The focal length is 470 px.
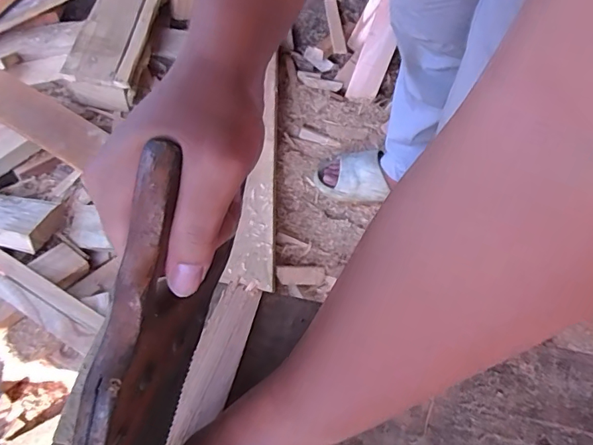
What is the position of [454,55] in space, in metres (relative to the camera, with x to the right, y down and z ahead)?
(0.243, -0.258, 0.724)

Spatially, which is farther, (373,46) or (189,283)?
(373,46)

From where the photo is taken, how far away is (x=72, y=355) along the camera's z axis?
2.727 ft

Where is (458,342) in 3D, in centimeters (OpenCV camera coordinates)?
(6.7, 4.9, 20.1)

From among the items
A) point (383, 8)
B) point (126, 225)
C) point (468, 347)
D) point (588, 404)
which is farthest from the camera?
point (383, 8)

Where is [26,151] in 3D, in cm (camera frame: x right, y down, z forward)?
(-66.3, -17.5, 114.1)

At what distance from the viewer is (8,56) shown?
1.279m

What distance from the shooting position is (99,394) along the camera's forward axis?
0.717 feet

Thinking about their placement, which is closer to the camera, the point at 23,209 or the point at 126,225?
the point at 126,225

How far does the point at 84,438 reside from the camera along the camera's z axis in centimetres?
22.1

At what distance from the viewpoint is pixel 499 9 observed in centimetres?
47.9

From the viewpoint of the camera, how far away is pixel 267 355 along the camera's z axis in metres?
0.362

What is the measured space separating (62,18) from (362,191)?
102.7 centimetres

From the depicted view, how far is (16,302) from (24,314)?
27 mm

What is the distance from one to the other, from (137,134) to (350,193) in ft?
3.068

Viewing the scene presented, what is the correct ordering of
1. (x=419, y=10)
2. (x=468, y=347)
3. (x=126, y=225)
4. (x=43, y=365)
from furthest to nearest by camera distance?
(x=43, y=365) > (x=419, y=10) > (x=126, y=225) > (x=468, y=347)

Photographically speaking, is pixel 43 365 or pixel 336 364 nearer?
pixel 336 364

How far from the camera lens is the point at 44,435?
81.4 centimetres

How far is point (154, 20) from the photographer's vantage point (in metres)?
1.276

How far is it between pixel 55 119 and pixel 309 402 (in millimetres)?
1208

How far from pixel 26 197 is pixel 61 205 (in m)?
0.090

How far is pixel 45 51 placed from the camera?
134.5cm

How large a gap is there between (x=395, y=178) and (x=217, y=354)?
0.812 meters
